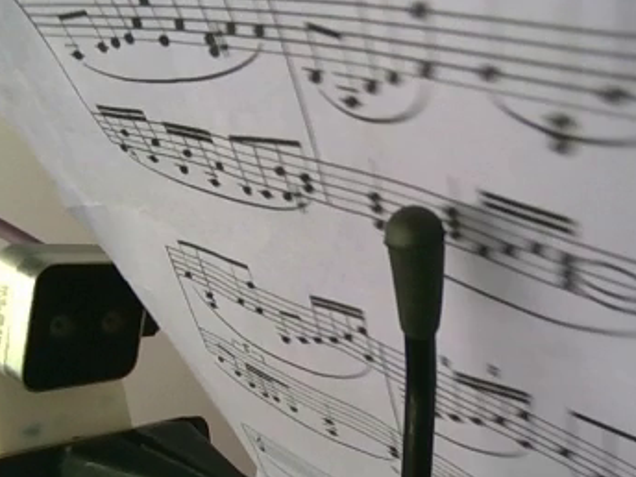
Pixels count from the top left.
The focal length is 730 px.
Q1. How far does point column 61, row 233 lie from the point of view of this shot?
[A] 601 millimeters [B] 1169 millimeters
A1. A

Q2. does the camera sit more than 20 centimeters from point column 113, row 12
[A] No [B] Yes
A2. A

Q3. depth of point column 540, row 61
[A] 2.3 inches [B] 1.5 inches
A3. A

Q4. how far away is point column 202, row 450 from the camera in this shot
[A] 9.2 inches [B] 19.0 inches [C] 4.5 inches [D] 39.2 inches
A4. A

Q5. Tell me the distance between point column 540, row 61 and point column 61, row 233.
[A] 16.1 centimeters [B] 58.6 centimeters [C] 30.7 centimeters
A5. B

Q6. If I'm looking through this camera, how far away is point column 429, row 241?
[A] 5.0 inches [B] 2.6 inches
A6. B

